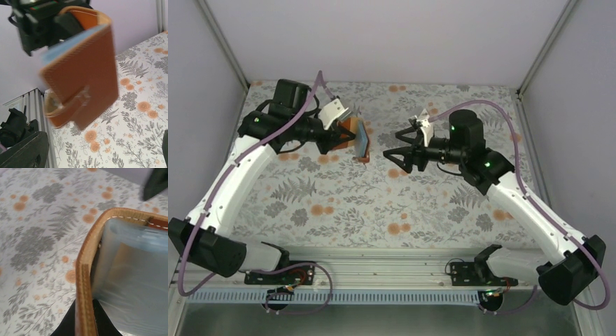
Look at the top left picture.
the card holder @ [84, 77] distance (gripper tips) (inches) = 2
